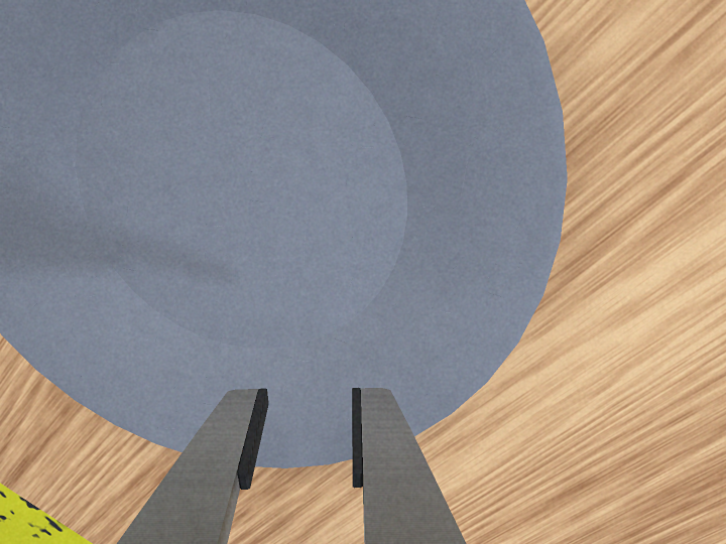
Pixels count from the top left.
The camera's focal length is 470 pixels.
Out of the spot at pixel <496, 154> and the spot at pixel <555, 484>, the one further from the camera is the spot at pixel <555, 484>.
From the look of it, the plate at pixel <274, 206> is 13.9 centimetres from the camera.
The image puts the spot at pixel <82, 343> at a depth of 15.7 centimetres.
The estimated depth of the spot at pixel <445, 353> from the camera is 14.0 centimetres.
